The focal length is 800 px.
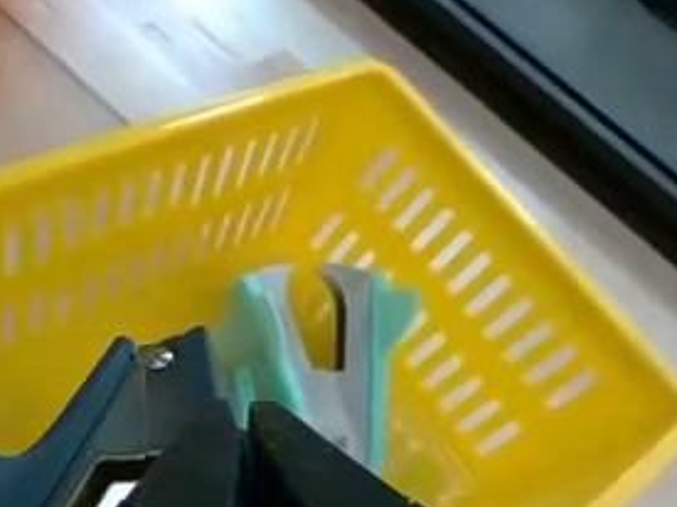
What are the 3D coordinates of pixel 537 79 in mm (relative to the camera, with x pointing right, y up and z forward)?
(70, 62, 315)

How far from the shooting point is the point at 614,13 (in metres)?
2.417

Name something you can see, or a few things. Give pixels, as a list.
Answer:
- grey staple remover (43,491)

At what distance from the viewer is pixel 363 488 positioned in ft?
0.259

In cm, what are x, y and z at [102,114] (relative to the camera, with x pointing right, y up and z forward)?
(-7.2, 4.3, 23.9)

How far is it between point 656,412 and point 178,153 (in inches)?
4.56

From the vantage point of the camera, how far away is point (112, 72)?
25.1cm

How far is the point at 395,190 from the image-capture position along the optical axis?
0.213 m

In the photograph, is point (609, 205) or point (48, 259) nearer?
point (48, 259)

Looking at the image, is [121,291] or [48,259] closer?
[48,259]

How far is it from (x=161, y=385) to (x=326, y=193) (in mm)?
104

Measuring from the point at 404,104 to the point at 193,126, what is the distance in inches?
2.32

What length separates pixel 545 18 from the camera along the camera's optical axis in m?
2.252

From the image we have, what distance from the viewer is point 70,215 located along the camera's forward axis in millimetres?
160

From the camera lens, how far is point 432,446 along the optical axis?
0.217 meters

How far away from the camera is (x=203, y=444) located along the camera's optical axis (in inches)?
3.45

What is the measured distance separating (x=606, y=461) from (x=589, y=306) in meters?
0.034

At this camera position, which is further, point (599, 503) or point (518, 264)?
point (518, 264)
